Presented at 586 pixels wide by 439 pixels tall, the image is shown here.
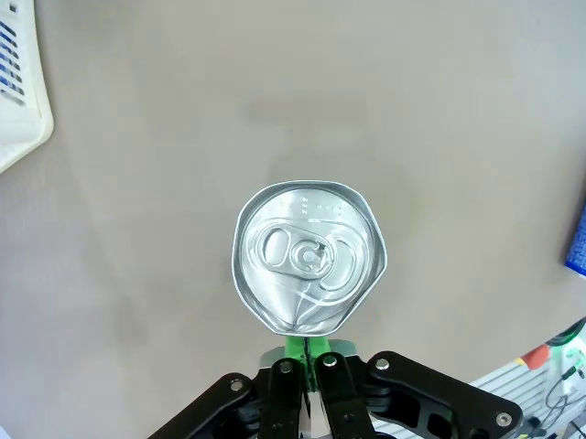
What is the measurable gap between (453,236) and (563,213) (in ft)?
0.451

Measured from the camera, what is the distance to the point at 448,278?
0.261 m

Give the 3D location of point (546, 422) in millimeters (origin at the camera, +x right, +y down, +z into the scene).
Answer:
(559, 440, 480)

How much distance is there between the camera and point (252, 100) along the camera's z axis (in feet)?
0.730

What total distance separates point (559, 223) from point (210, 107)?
0.335m

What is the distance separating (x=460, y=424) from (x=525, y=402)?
25.12 inches

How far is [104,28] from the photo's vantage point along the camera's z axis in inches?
7.95

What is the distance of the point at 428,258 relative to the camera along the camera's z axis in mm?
256

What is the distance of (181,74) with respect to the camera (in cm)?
21.6

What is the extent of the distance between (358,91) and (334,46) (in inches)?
1.48

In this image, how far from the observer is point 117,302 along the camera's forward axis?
0.255 meters

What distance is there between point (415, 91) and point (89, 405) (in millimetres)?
449

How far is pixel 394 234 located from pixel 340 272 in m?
0.124

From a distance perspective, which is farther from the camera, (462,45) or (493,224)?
(493,224)

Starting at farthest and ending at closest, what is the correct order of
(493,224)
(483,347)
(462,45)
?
(483,347) → (493,224) → (462,45)

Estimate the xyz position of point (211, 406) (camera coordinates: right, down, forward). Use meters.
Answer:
(-0.026, 0.057, 0.092)

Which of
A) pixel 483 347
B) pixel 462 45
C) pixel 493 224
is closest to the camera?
pixel 462 45

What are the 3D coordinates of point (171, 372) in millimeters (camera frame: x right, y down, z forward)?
(-114, 138, 274)

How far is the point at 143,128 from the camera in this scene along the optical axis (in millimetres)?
224

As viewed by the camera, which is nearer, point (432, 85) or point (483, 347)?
point (432, 85)

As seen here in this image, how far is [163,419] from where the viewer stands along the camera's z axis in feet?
0.948

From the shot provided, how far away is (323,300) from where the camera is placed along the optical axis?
13.8 cm

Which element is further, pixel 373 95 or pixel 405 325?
pixel 405 325
